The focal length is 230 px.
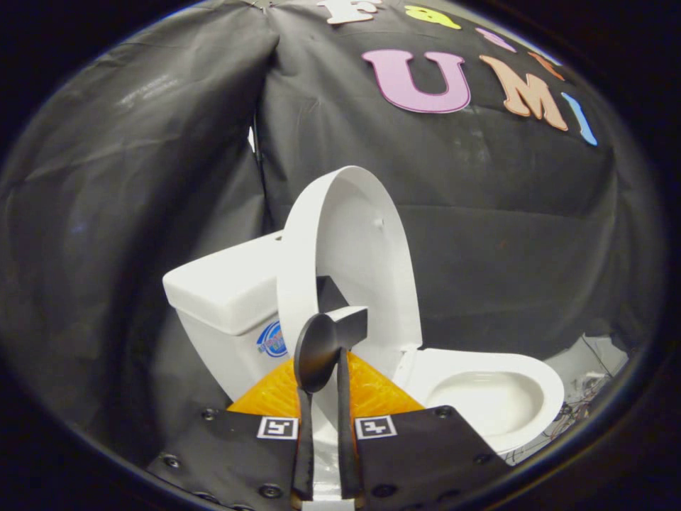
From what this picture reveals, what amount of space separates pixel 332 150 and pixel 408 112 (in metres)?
0.25

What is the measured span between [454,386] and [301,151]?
0.71 meters

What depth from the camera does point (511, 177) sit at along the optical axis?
502 mm

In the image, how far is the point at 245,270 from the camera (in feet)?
0.59

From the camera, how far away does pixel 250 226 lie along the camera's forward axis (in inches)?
20.42

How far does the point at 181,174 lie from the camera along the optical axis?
1.026ft

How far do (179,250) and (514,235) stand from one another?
0.85 metres

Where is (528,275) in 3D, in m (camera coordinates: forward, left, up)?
(0.586, -0.634, -0.068)

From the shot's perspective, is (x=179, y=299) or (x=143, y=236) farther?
(x=143, y=236)

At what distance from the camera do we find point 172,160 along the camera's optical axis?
0.28 metres

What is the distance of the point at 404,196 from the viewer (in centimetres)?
57.7

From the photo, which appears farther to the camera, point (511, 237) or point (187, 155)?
point (511, 237)

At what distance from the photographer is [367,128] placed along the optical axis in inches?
20.77

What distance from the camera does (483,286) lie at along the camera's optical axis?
2.043 ft

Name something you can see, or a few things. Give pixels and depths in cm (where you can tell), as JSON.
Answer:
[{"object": "toilet lid", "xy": [360, 255]}, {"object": "bowl", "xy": [487, 398], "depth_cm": 30.7}]

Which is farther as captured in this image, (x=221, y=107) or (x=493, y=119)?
(x=493, y=119)

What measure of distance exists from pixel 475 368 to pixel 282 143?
74.5cm

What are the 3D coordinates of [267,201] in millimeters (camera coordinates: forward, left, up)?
(579, 192, 166)
